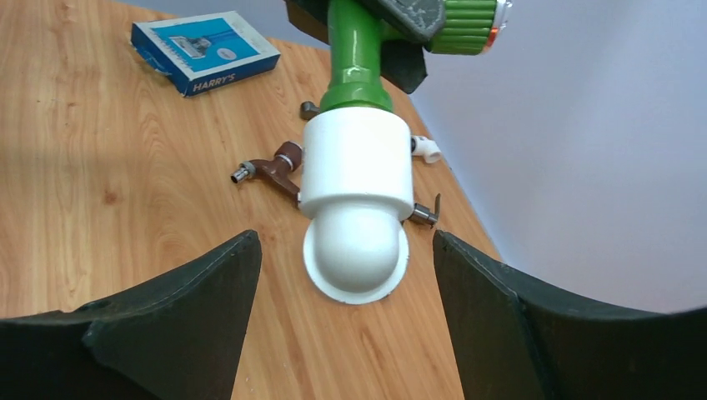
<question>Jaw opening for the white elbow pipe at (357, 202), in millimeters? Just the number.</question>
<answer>35</answer>
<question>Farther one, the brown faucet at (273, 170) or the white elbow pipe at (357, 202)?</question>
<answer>brown faucet</answer>
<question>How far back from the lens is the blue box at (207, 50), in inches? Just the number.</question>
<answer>20.7</answer>
